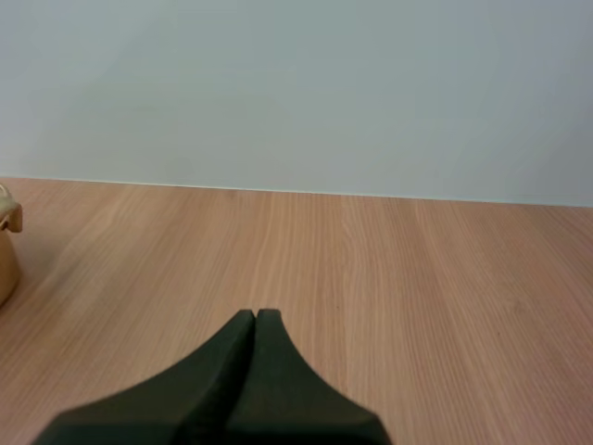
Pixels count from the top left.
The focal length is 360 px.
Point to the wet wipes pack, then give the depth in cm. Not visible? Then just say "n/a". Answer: n/a
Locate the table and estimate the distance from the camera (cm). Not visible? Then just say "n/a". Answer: 416,270, 32.7 centimeters
